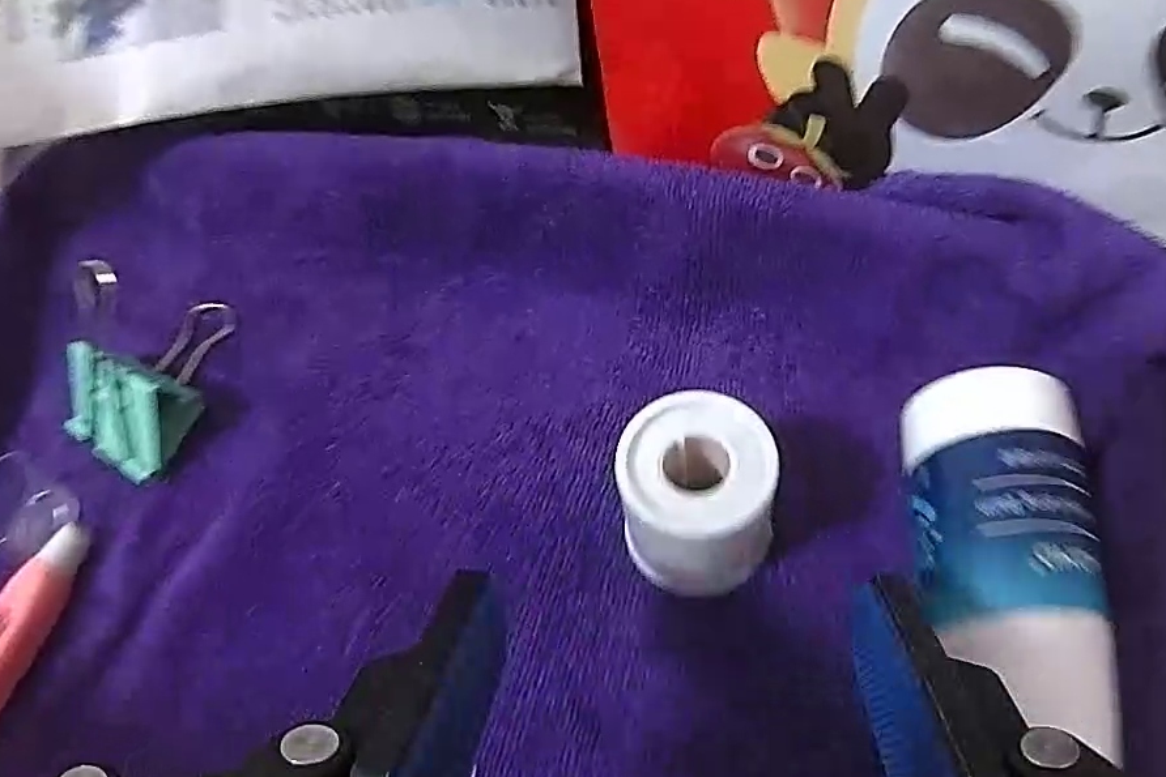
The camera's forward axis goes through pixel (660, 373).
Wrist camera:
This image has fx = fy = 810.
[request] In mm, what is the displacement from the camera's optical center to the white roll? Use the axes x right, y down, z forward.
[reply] (3, 20, 138)
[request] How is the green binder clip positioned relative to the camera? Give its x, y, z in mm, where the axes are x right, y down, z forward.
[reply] (-138, 7, 168)
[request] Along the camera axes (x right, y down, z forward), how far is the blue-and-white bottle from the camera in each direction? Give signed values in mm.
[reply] (57, 25, 127)
